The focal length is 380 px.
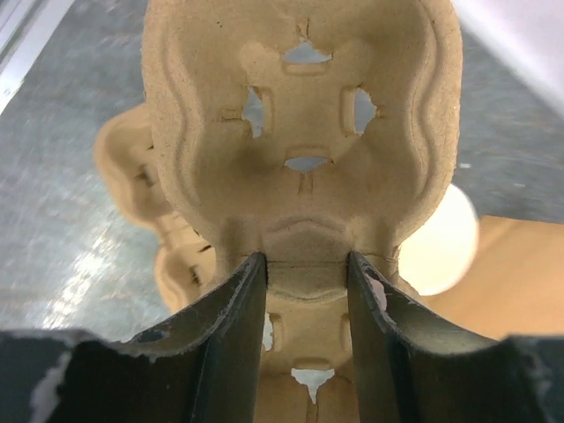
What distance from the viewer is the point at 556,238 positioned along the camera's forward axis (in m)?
0.38

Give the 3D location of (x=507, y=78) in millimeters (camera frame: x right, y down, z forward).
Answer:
(306, -180, 492)

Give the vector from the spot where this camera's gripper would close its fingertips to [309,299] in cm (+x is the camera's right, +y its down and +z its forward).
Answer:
(0.2, 1.6, 0.3)

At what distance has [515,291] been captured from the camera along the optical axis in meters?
0.39

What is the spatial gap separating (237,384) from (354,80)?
0.395 feet

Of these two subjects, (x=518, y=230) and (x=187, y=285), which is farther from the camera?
(x=518, y=230)

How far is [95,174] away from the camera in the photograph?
1.273 ft

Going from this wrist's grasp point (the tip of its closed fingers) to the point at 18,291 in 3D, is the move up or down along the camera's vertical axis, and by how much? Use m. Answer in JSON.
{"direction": "down", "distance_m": 0.058}

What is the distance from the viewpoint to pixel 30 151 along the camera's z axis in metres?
0.38

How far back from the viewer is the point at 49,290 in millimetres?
388

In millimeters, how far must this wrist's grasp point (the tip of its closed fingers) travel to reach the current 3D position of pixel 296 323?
36

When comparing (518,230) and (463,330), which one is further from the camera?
(518,230)

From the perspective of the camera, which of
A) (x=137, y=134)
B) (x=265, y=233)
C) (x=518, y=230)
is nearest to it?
(x=265, y=233)

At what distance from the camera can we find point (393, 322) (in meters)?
0.08

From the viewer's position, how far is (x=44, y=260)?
15.17 inches

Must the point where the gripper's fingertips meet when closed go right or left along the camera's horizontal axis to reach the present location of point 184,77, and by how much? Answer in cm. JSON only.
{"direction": "left", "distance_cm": 4.3}

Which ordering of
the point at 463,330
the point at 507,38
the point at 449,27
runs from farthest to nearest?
the point at 507,38 > the point at 449,27 > the point at 463,330

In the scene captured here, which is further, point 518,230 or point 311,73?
point 518,230

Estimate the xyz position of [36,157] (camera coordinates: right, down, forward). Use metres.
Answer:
(-0.231, -0.051, 0.376)

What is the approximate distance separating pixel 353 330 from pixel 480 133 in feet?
1.54

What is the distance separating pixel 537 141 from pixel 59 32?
59.3 centimetres

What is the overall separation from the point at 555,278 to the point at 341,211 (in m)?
0.34

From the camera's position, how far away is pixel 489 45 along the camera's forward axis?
48.1 cm

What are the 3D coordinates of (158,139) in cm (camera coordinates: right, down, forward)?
(-4.5, -2.6, 14.2)

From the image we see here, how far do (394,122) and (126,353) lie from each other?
12.0 cm

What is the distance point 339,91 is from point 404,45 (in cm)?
3.3

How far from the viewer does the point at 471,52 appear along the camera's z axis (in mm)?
476
